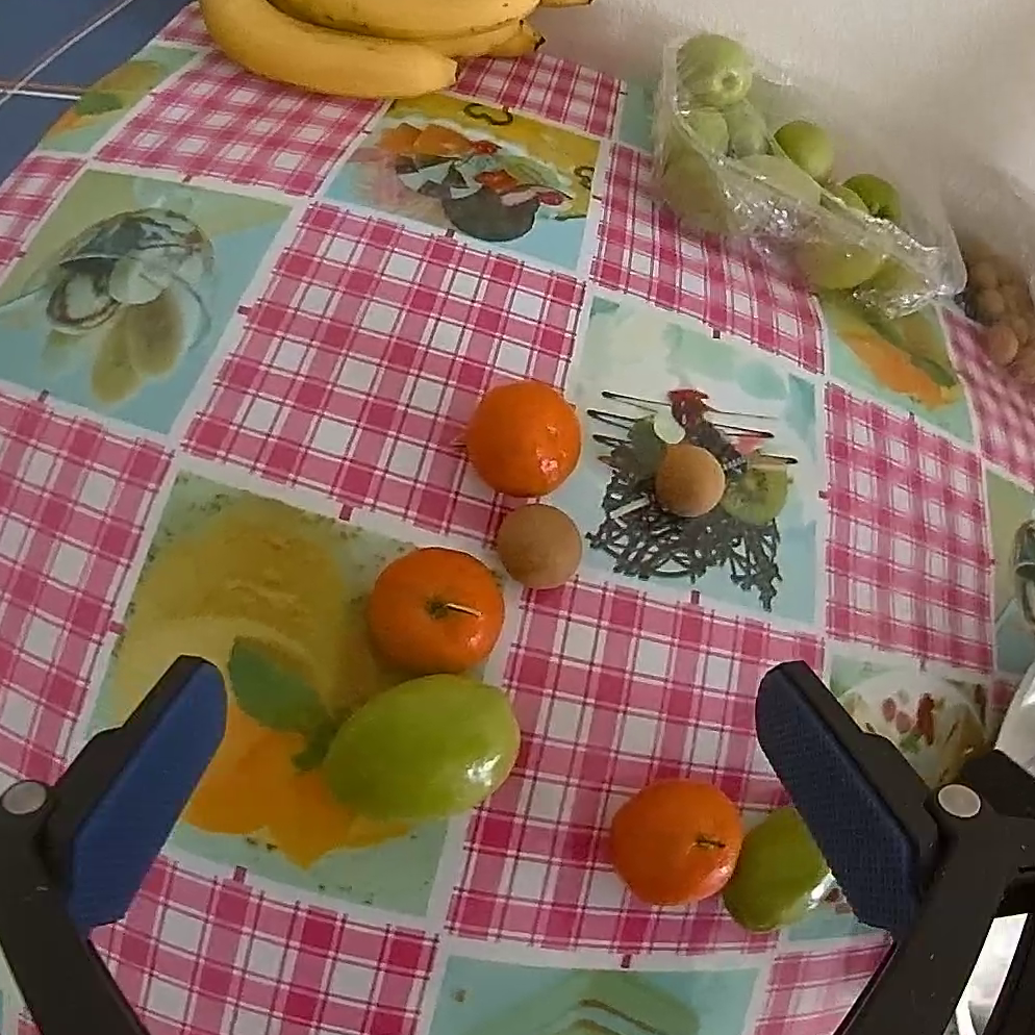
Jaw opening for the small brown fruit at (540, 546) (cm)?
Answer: 2.7 centimeters or so.
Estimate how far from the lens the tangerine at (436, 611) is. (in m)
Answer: About 0.168 meters.
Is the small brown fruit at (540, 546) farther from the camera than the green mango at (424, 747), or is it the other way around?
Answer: The small brown fruit, it's more distant.
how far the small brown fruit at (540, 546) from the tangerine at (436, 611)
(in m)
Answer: Straight line: 0.041 meters.
